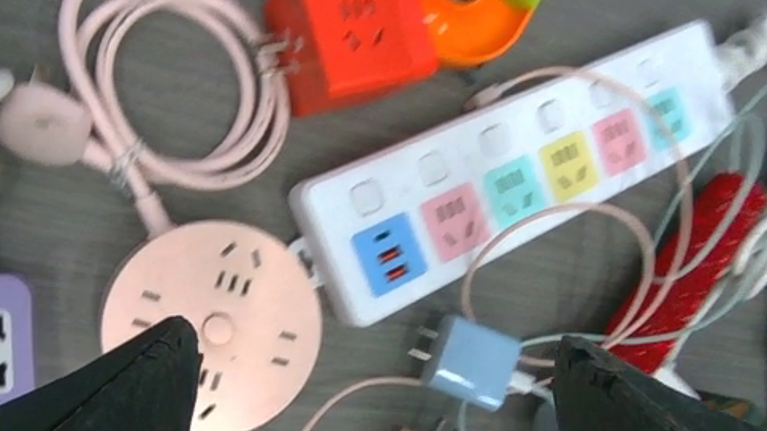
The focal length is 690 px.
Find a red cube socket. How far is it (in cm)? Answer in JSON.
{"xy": [354, 29], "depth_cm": 31.0}
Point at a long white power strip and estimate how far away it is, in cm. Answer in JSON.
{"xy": [512, 171], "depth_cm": 38.1}
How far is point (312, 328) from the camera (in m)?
0.334
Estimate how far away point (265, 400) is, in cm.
32.4
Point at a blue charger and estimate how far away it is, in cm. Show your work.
Pixel: (473, 362)
Edge pixels: (431, 346), (512, 378)
Span in the image = sqrt((512 - 431)^2 + (378 - 346)^2) = 87 px
Actual span: about 4.8 cm
Depth = focal length * actual span / span in the image = 690 * 4.8 / 87 = 38.1 cm
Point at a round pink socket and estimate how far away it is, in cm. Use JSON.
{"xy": [214, 325], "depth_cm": 31.4}
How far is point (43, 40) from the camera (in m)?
0.310
